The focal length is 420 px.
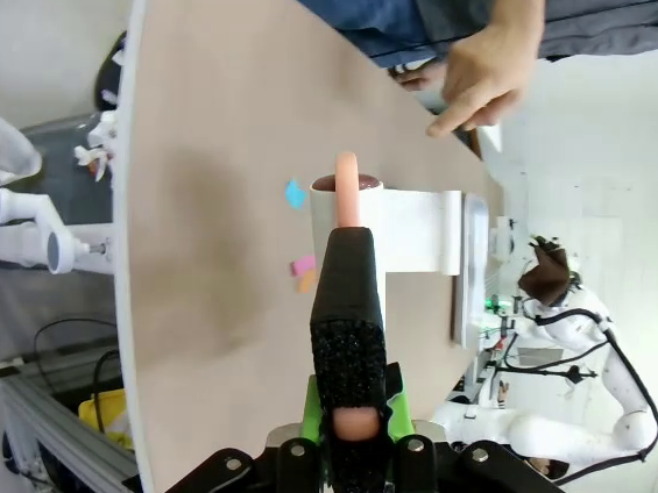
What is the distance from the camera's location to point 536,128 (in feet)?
11.301

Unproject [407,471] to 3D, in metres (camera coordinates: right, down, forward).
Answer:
(0.018, 0.053, 0.088)

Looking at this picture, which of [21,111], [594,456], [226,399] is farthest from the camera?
[594,456]

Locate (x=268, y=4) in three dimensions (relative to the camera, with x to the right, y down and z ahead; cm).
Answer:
(-5.0, -20.6, 31.6)

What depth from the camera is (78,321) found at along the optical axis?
95.1 centimetres

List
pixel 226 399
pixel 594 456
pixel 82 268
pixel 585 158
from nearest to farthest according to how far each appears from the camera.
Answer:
pixel 226 399, pixel 82 268, pixel 594 456, pixel 585 158

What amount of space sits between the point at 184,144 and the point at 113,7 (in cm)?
107.5

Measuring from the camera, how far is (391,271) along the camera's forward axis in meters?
0.515

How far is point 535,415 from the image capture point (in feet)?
3.378

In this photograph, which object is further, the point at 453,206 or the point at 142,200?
the point at 453,206

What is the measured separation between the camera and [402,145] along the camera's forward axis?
59.0cm

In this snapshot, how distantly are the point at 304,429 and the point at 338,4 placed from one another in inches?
27.83

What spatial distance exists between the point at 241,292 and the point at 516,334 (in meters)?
2.175

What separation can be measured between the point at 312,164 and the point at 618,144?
12.433ft

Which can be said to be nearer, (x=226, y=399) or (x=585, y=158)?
(x=226, y=399)

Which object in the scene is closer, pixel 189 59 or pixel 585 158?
pixel 189 59

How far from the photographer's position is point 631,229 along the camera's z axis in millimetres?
3015

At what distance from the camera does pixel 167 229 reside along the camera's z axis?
24.3 cm

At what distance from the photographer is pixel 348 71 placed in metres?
0.446

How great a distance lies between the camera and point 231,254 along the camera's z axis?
11.56 inches

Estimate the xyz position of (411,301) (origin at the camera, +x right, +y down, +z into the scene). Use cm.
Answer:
(12.9, 8.5, 64.4)

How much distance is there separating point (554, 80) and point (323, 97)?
382.2 centimetres

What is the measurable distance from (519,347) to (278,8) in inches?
114.96
